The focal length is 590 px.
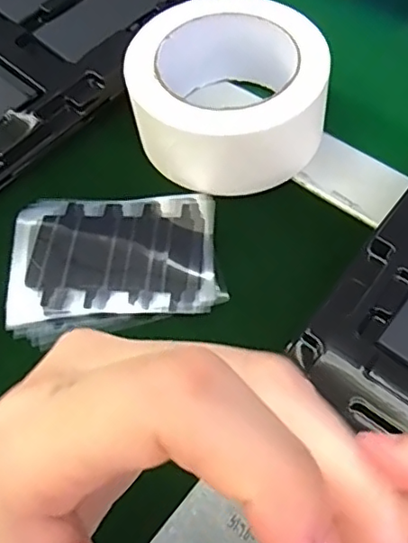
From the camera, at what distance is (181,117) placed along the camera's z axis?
311 millimetres

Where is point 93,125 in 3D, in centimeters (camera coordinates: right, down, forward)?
(-6.9, -9.3, 37.9)

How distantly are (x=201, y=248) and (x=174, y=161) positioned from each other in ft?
0.18

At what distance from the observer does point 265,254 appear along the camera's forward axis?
1.076ft

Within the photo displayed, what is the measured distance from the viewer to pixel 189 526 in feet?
0.84

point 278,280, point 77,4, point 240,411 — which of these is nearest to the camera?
point 240,411

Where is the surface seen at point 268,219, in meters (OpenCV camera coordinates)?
(0.038, -0.030, 0.337)

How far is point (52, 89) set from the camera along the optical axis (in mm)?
374

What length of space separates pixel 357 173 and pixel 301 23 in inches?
3.65

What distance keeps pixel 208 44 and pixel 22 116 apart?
12.2 cm

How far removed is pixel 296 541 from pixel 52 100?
335 millimetres

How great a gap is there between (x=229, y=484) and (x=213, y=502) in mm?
180

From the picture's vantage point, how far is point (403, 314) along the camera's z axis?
0.862 feet

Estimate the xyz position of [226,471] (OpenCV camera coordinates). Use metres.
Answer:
(0.004, 0.030, 0.092)

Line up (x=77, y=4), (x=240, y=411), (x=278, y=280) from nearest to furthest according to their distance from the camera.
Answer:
(x=240, y=411) < (x=278, y=280) < (x=77, y=4)

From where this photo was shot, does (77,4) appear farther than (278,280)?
Yes

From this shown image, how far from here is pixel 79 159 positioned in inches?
14.96

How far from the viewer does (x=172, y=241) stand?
321mm

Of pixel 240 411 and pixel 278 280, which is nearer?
pixel 240 411

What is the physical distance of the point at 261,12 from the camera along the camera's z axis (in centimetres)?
34.3

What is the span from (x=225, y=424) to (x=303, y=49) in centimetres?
27.7

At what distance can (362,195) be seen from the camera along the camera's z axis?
0.33 meters
